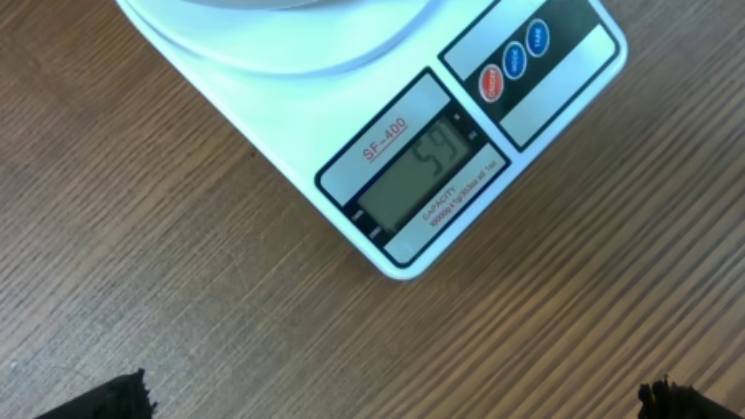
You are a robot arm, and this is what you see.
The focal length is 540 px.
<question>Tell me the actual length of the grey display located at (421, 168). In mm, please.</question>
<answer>51mm</answer>
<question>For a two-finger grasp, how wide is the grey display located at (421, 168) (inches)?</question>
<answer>0.8in</answer>
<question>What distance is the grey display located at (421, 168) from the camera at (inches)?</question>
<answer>8.9in</answer>
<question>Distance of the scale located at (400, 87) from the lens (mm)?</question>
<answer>220mm</answer>
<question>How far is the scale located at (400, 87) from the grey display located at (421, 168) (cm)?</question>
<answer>3.4cm</answer>
